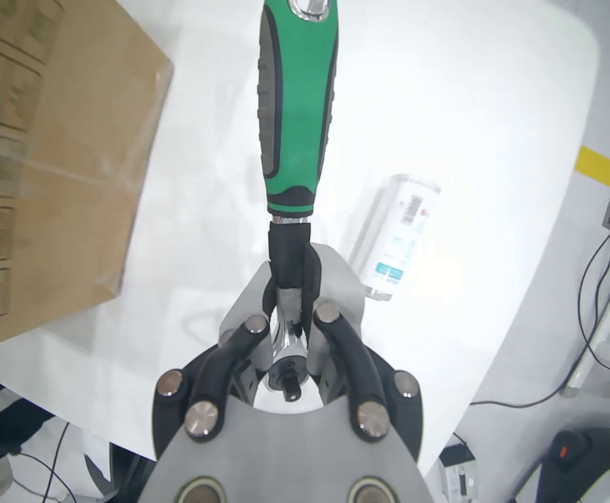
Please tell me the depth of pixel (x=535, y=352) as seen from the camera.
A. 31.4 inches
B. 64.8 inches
A.
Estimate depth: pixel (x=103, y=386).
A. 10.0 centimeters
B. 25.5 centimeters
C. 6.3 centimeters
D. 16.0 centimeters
B.
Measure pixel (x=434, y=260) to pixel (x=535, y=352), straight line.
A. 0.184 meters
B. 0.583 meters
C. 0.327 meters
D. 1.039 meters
D.
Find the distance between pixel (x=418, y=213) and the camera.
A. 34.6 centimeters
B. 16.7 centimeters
B.
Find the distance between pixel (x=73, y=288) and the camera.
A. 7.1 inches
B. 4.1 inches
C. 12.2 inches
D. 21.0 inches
A.
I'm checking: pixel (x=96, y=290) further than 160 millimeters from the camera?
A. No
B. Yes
B.
